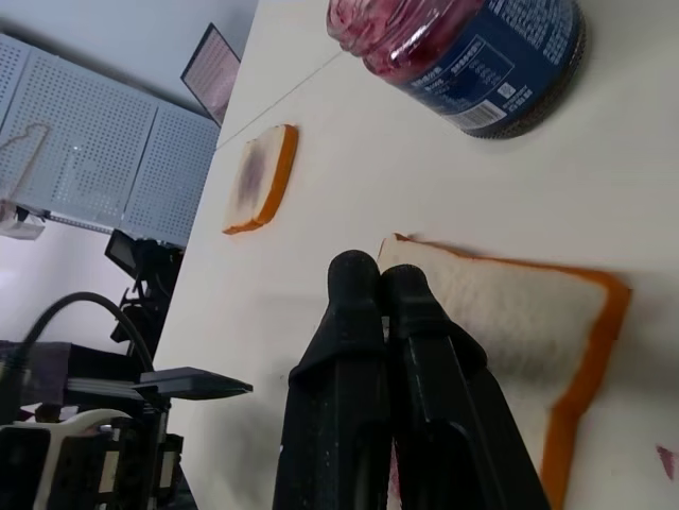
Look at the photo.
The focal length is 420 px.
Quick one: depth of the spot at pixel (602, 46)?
It's about 148 millimeters away.
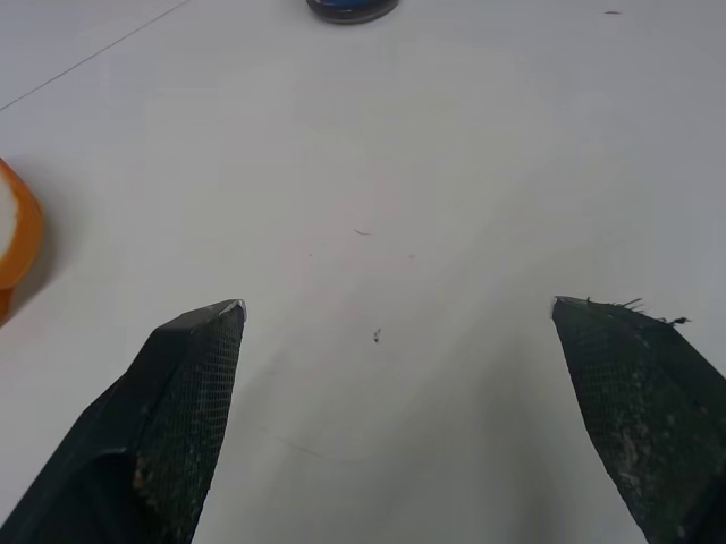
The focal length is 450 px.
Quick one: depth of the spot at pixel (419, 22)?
It's about 258 millimeters away.
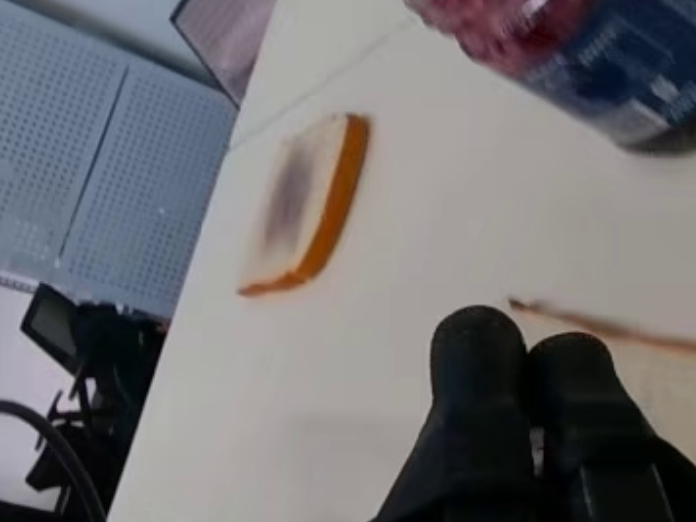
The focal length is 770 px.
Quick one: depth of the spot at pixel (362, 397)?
It's about 329 millimeters away.
